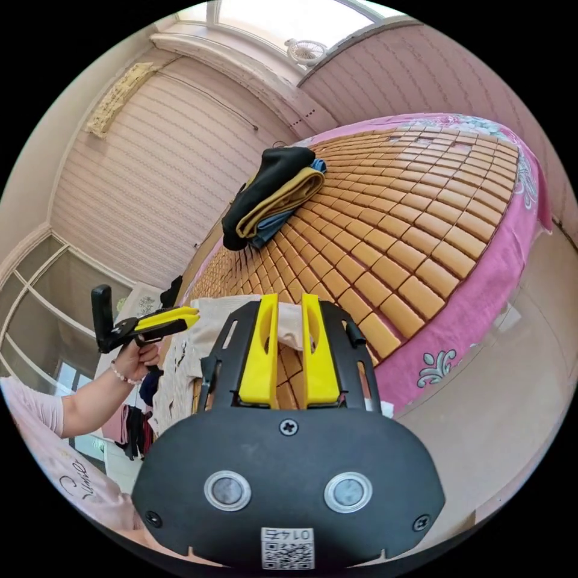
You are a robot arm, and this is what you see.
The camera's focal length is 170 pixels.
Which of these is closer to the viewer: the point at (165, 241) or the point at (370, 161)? the point at (370, 161)
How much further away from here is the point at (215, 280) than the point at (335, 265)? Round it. 18 inches
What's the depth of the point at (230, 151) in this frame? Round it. 57 inches
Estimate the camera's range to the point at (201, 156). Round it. 54 inches
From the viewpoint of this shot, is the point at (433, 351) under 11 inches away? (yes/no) yes
